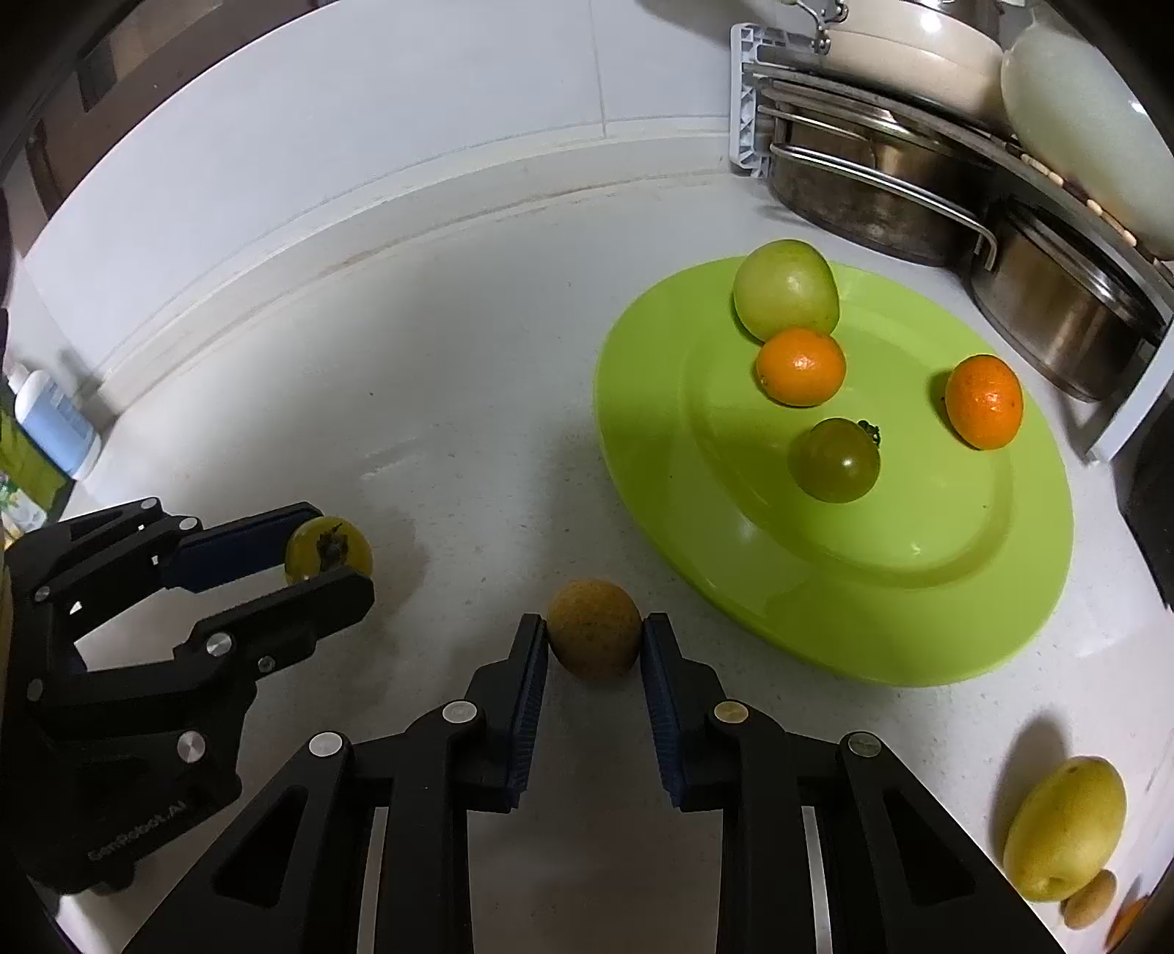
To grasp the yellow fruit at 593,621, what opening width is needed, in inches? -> ~0.9 in
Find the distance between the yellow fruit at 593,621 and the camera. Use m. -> ~0.110 m
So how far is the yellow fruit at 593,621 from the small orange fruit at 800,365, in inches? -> ~4.6 in
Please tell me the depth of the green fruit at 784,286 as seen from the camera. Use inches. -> ~6.1 in
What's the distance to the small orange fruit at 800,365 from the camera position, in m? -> ~0.149 m
